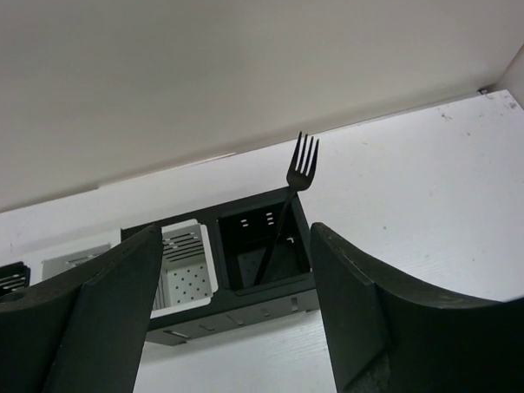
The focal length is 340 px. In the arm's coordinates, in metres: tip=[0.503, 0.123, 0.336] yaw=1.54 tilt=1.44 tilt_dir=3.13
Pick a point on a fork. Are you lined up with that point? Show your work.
Fork: pixel (301, 172)
Where the gripper would land if lowered straight down: (283, 338)
Error right in the image: about 0.035 m
Error up in the image: about 0.121 m
Image right, in the arm's axes = (cos(yaw), sin(yaw)) = (cos(1.54), sin(1.54)) = (0.031, 1.000)
Image up, in the arm's axes = (-sin(yaw), cos(yaw)) = (-1.000, 0.031)
Move = error right * image right + error up * image up = 0.035 * (0.031, 1.000) + 0.121 * (-1.000, 0.031) = (-0.120, 0.039) m
Goal = tip + move = (0.503, 0.123) + (-0.120, 0.039) = (0.383, 0.162) m
Distance to move = sqrt((-0.120)^2 + 0.039^2) = 0.126 m
Lined up (within 0.02 m)? 0.126 >= 0.02, so no
